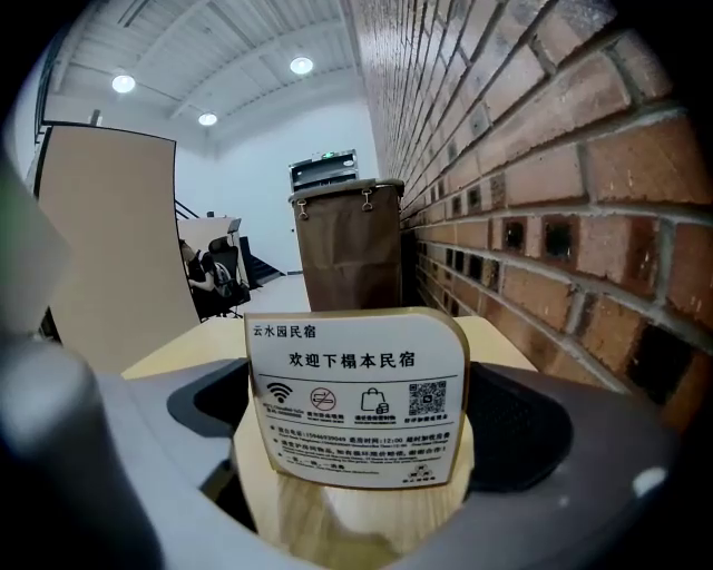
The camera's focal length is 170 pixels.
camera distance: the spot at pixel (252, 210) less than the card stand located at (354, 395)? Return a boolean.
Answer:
false
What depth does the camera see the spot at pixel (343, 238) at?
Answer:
That's 55.2cm.
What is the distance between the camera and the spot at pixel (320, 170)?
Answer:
The depth is 403.0cm.
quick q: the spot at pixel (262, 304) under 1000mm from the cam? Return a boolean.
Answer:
false
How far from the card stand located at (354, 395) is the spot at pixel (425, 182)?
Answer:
Best guess: 63.7cm.
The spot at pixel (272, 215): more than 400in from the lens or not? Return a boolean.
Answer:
false
